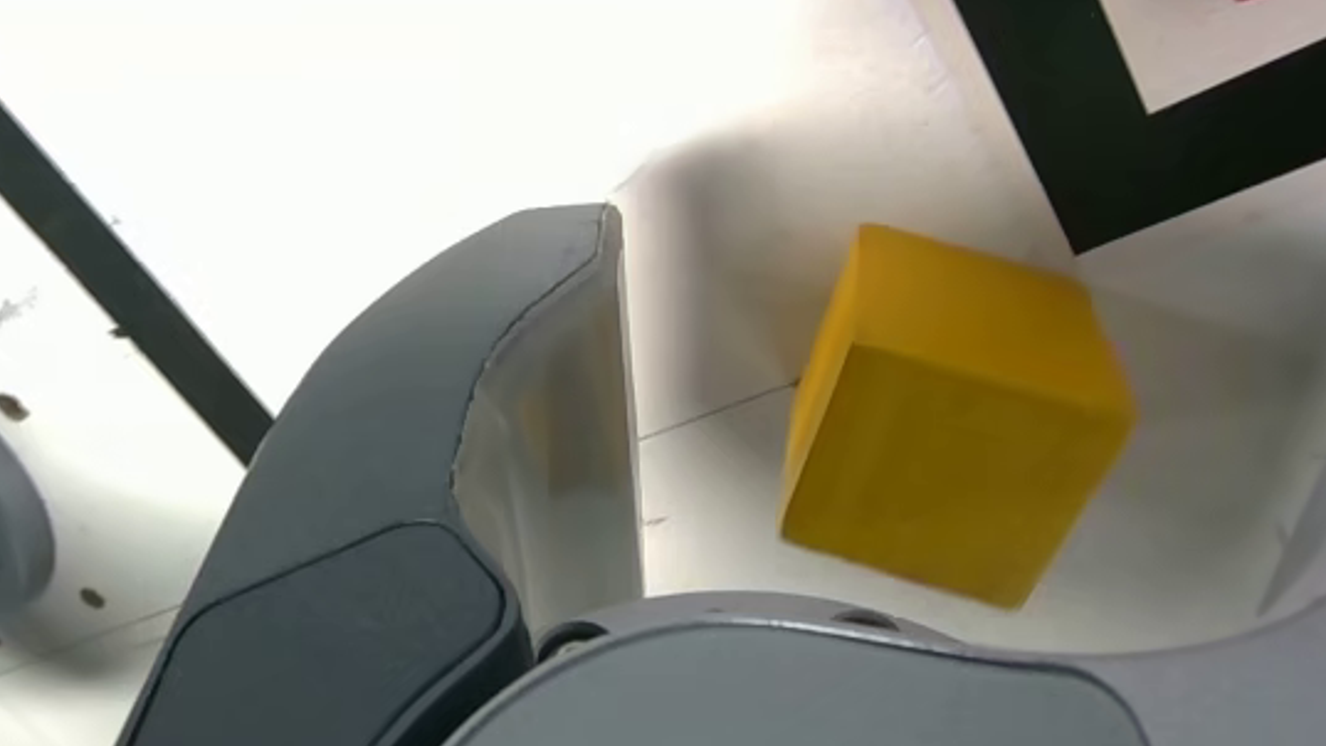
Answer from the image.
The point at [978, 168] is 0.0 inches above the table.
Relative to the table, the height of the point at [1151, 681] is 4.5 inches.
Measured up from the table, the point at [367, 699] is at 4.8 inches.
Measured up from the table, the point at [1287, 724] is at 4.5 inches.
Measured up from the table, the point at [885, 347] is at 1.7 inches.
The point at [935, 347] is 1.6 inches above the table.
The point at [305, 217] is 0.0 inches above the table.
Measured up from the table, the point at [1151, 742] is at 4.7 inches.
